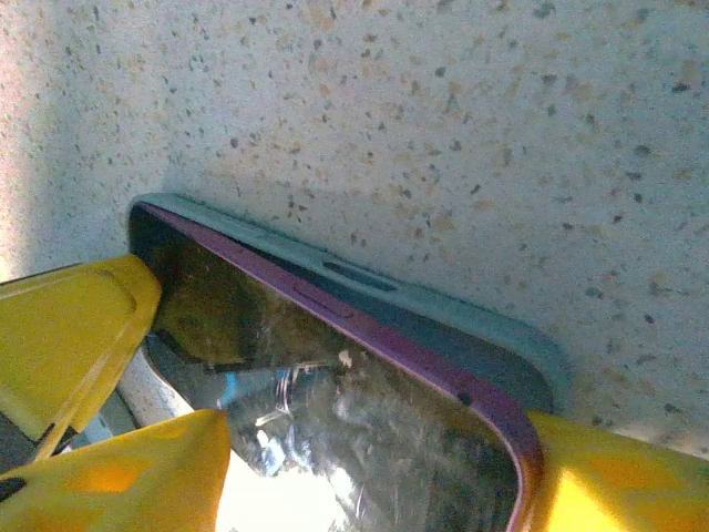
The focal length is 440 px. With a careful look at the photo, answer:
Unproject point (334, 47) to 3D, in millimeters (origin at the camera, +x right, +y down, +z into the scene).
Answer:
(-5, -54, 104)

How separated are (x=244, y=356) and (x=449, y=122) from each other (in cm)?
8.6

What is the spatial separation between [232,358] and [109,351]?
3.4 cm

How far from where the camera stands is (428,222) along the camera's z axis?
0.333 ft

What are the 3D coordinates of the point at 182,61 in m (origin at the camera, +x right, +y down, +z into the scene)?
(-0.054, -0.065, 0.134)

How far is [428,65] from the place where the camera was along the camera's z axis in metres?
0.092

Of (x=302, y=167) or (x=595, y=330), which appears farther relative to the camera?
(x=302, y=167)

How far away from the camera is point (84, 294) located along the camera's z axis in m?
0.112

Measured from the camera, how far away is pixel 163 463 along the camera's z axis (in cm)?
6.9

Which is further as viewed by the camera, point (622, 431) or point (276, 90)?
point (276, 90)

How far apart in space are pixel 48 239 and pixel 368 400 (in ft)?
0.695

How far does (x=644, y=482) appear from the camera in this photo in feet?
0.213

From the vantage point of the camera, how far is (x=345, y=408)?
105mm

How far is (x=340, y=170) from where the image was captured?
0.366ft

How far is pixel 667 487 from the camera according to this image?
0.062 m

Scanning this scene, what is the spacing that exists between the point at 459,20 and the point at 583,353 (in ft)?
0.237

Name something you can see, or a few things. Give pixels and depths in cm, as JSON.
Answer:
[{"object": "pale grey-blue phone case", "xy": [454, 321], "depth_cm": 9.7}, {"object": "purple-rimmed phone", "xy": [366, 388], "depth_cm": 9.8}]

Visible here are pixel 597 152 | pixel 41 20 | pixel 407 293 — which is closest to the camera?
pixel 597 152
